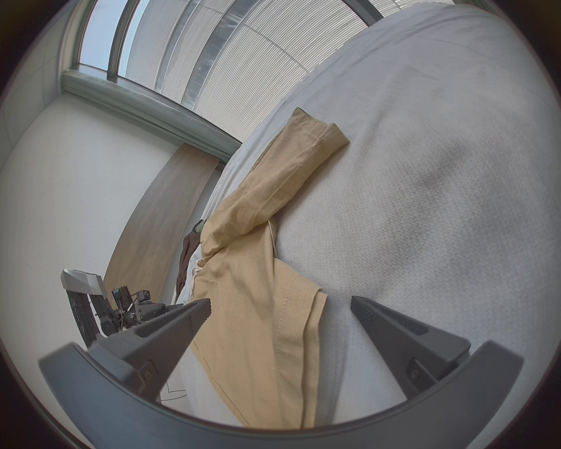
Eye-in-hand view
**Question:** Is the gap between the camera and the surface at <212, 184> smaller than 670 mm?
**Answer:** no

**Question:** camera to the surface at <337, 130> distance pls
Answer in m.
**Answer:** 0.136 m

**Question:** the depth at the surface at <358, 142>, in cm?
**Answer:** 12.7 cm

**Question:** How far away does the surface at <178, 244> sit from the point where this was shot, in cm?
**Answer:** 91.8 cm

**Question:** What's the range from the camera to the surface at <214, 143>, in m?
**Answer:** 1.158 m

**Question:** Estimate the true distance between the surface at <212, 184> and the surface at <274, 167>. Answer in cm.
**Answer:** 121.5 cm

